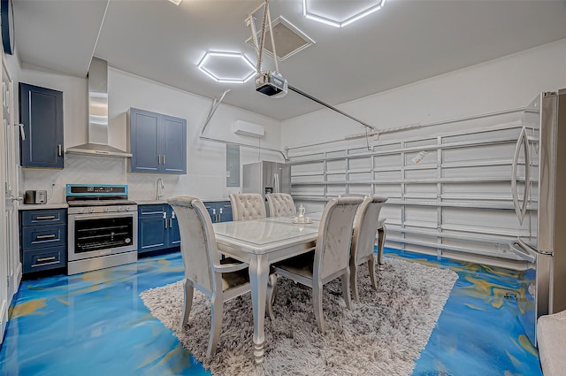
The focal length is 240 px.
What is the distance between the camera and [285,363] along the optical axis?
1.52m

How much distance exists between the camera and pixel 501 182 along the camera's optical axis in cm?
345

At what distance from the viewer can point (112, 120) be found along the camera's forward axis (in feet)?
12.8

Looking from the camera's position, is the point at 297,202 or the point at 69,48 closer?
the point at 69,48

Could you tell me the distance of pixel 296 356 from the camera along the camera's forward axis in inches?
62.3

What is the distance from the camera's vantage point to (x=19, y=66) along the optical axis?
3098 millimetres

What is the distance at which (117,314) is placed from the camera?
215 centimetres

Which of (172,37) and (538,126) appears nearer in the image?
(538,126)

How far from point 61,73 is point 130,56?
101cm

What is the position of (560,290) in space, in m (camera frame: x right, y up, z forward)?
(1.90, -0.70, 1.65)

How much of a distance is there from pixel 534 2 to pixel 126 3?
4.17 metres

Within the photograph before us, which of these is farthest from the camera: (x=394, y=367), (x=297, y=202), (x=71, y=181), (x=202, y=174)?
(x=297, y=202)

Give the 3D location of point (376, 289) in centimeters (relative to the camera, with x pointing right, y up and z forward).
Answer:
(102, -111, 263)

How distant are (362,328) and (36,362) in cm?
226

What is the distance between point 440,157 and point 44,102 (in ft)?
19.0

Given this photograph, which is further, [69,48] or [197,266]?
[69,48]

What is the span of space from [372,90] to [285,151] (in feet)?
8.94

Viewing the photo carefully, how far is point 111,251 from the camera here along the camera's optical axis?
3.41m

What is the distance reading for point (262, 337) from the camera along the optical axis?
156 centimetres

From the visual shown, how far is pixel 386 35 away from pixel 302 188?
3.76 meters

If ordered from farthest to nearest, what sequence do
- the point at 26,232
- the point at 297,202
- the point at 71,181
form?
the point at 297,202 → the point at 71,181 → the point at 26,232

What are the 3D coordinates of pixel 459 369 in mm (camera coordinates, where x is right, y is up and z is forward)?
(1110, -1141, 1517)

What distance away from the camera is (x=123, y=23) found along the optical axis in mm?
2793
